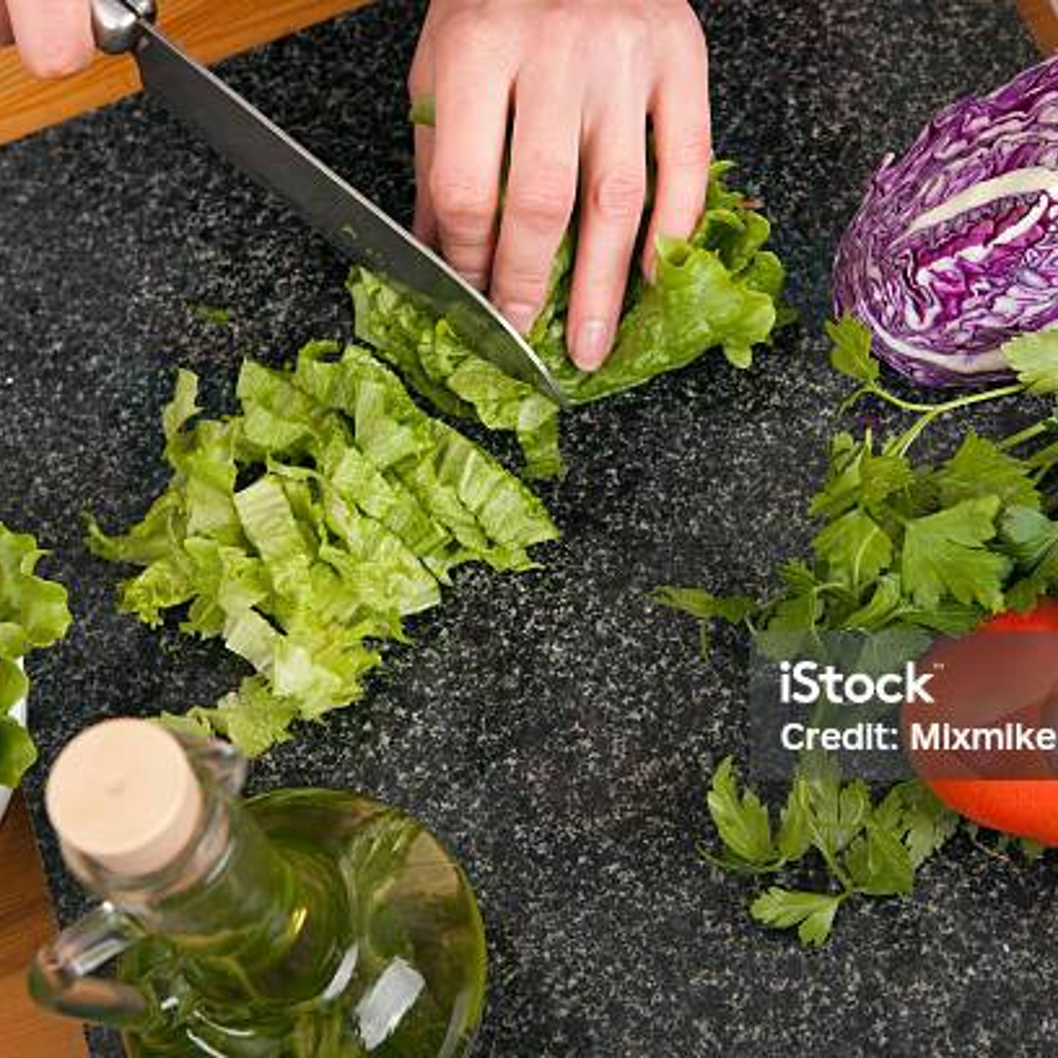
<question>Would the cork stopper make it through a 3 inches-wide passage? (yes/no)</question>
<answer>Yes</answer>
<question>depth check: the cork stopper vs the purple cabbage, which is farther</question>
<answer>purple cabbage</answer>
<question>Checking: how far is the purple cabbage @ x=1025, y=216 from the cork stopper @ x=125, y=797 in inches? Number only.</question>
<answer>13.9</answer>
